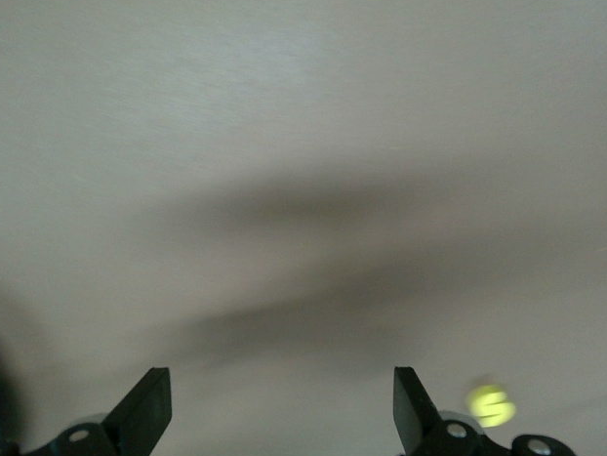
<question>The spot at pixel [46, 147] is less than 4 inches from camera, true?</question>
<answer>No</answer>
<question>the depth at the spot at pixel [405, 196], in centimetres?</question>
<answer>Roughly 20.9 centimetres</answer>
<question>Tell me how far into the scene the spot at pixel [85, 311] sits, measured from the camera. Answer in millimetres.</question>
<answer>Roughly 212 millimetres</answer>
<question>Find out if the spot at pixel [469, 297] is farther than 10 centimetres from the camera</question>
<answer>Yes</answer>
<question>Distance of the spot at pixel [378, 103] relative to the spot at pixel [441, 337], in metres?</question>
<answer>Roughly 0.143 metres</answer>
